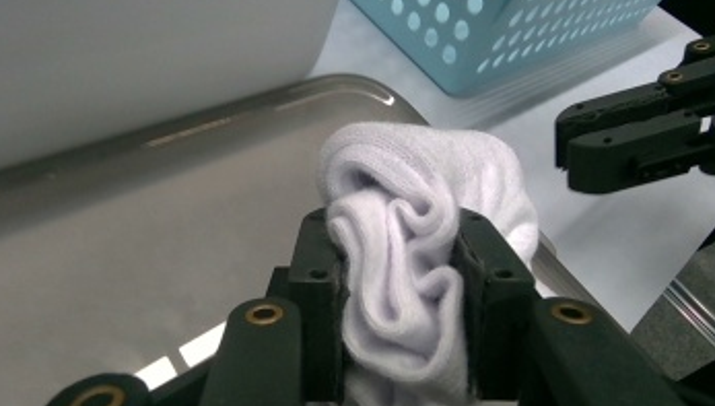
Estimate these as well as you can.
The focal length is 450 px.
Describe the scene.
A dark gripper holds a bunched piece of pale knitted fabric over a shiny metallic tray. Another dark gripper reaches in from the right, and a perforated plastic basket sits on a white surface at the top.
Find the depth of the bunched white sock near (411, 271). Answer in cm.
8.7 cm.
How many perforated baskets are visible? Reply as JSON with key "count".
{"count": 1}
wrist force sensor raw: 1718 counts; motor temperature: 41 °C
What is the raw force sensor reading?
1718 counts
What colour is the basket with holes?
Light blue
Let me know the depth of the spot at pixel (268, 248). Answer in cm.
17.2 cm.
Give me the range from the camera to the spot at pixel (559, 128). Answer in cm.
17.4 cm.
